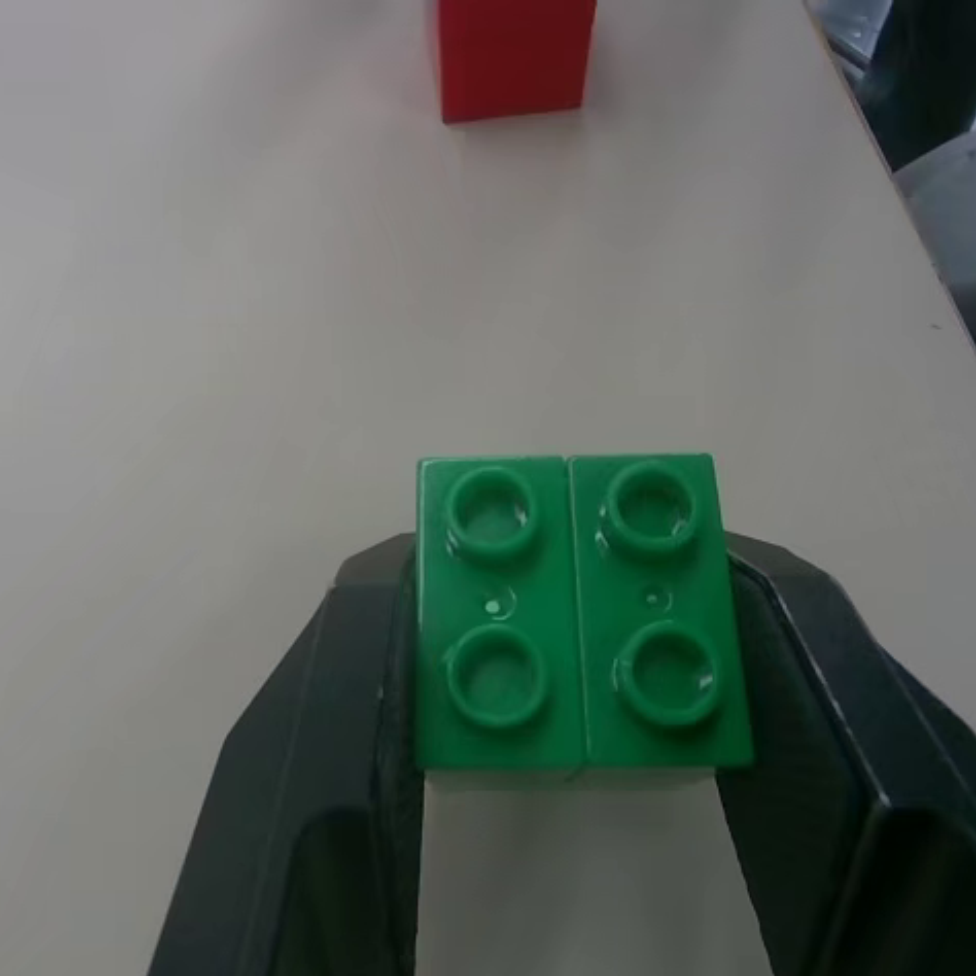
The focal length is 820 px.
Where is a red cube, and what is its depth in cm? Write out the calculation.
Location: (511, 54)
Edge pixels: (437, 62), (587, 62)
Apparent span = 587 − 437 = 150 px
True span ≈ 3.0 cm
Distance from the camera = focal length × true span / apparent span = 820 × 3.0 / 150 = 16.4 cm
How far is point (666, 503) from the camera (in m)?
0.085
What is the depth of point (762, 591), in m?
0.079
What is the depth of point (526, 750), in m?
0.075
